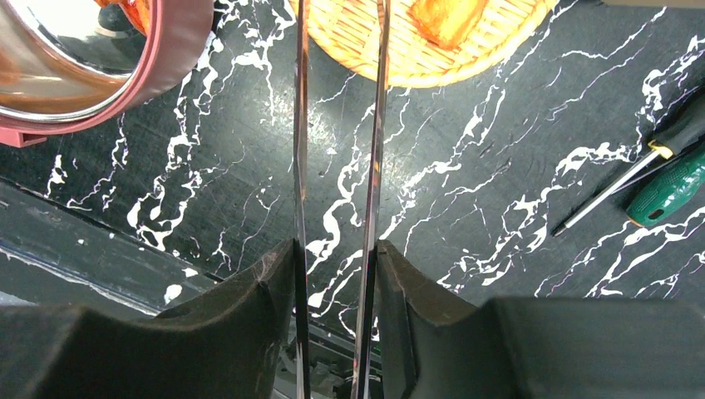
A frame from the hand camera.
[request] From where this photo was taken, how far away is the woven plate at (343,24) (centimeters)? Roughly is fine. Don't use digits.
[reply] twenty-three centimetres
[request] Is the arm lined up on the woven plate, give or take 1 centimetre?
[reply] no
